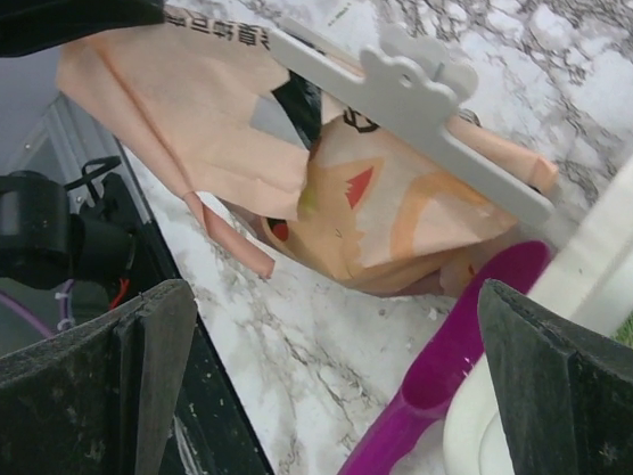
* **pixel (129, 347) distance from viewpoint:** 109 mm.
* **pixel (151, 335) depth:** 121 mm.
* **pixel (422, 201) depth estimate:** 241 mm.
* **pixel (118, 251) or pixel (240, 27) farther away:** Pixel (118, 251).
* **pixel (130, 190) range from camera:** 548 mm.
* **Euclidean distance pixel (118, 251) to pixel (151, 335):** 407 mm.
* **depth of pixel (117, 246):** 496 mm.
